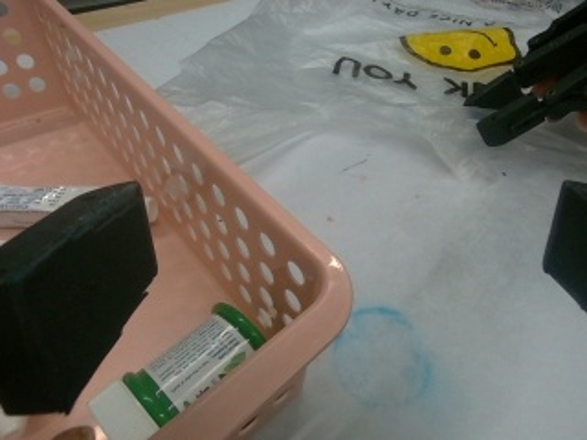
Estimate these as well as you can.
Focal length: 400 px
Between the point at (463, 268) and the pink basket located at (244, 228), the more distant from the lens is the point at (463, 268).
